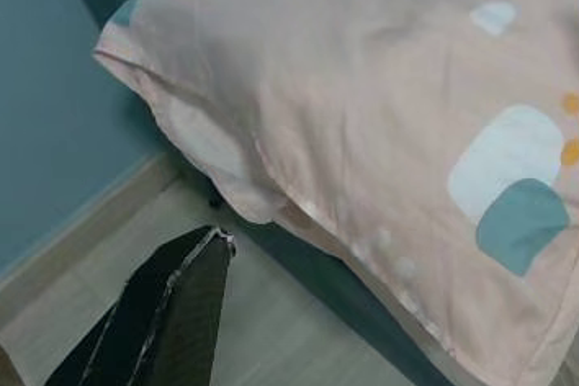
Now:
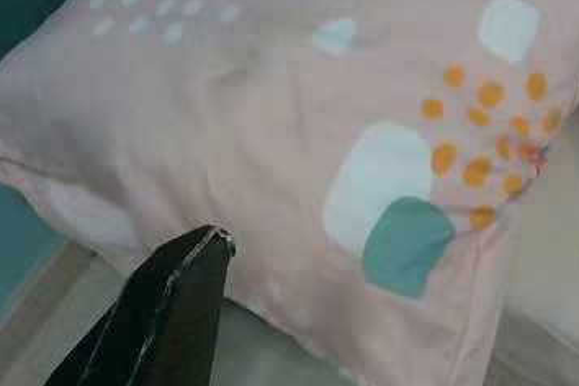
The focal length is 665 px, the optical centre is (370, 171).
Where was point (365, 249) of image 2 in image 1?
[482, 218]
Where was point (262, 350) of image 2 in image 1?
[301, 317]
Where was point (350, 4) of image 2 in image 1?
out of view
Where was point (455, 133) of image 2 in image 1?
out of view
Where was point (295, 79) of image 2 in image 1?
[449, 48]
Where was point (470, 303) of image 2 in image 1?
[564, 294]
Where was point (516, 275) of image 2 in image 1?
out of view
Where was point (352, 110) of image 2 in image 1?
[497, 88]
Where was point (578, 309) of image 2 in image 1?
out of view
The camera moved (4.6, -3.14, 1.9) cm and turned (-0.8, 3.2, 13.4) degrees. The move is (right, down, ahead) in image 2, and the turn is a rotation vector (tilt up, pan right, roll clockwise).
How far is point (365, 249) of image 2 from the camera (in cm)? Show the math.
Match in image 1: (482, 218)
Lens distortion: small
Corrected for the turn = (482, 218) rotated by (0.8, -3.2, -13.4) degrees = (451, 186)
Shift in x = 451 - 365 = 86 px
Pixels from centre = 451 - 370 = 81 px
Depth = (focal length * move right - pixels from centre * move ahead) / shift = (665 * 4.6 - 81 * 1.9) / 86 = (3059 - 153.9) / 86 = 2905.1 / 86 = 33.8 cm
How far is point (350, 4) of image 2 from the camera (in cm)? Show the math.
Match in image 1: out of view, so can't triangulate
Estimated depth ≈ 37.2 cm
